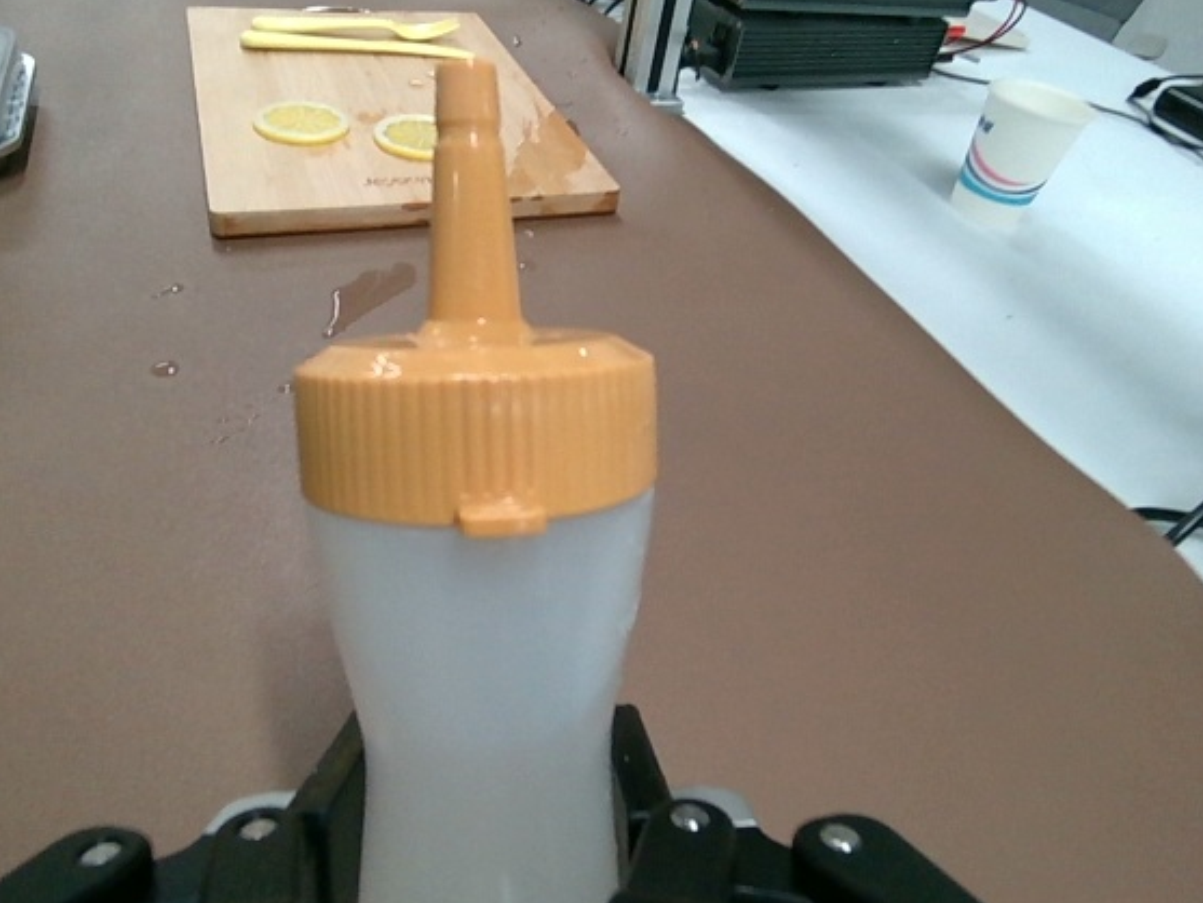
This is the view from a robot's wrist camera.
(1) Distance from camera: which is greater, the sauce bottle @ (478,634) or the paper cup @ (1022,147)?
Solution: The paper cup.
(2) Can I get the width of the paper cup @ (1022,147)? (Unit: cm) Roughly is fine.
Solution: 6 cm.
